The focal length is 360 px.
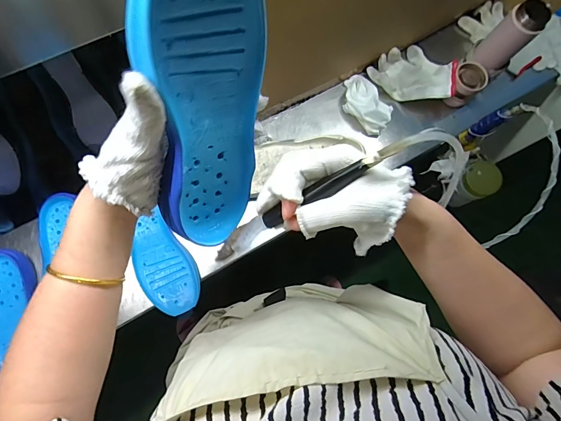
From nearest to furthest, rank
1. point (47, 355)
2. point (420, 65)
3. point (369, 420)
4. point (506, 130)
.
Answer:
point (369, 420) → point (47, 355) → point (420, 65) → point (506, 130)

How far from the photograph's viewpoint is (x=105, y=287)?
30.1 centimetres

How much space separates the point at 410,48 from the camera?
0.793 metres

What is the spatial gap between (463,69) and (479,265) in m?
0.586

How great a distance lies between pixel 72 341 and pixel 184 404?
10.8 cm

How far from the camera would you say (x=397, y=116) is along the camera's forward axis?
0.764 m

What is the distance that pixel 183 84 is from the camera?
0.257 metres

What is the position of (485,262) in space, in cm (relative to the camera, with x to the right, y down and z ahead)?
(18.4, 4.7, 32.6)

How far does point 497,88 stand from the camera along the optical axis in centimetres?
80.3

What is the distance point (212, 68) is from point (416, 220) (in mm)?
201

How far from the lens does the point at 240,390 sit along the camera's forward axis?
0.769 feet

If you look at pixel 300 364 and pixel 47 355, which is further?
pixel 47 355

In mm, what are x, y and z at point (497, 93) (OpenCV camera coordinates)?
(477, -256, 801)

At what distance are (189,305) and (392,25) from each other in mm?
644

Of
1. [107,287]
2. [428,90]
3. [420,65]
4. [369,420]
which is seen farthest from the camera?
[420,65]

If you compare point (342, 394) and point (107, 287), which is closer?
point (342, 394)

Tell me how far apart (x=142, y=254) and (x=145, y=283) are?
0.050 metres

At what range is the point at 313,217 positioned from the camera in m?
0.289

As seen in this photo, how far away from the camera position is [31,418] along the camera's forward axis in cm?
25.5

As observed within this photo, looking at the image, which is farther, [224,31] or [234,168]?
[234,168]

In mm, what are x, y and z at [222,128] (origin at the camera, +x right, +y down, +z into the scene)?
(-49, -69, 302)

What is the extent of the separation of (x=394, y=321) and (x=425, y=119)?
0.610 metres

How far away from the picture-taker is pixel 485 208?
1.165m
